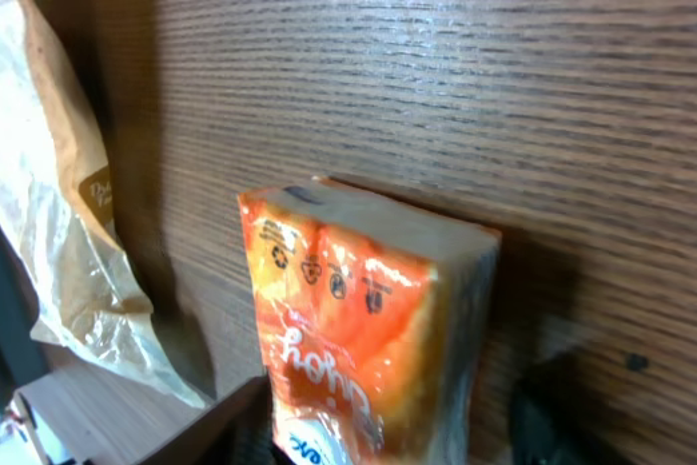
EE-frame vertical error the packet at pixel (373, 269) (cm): 3.6 up
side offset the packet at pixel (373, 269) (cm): 0.3 to the left
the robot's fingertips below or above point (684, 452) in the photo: above
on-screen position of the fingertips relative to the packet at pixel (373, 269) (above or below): below
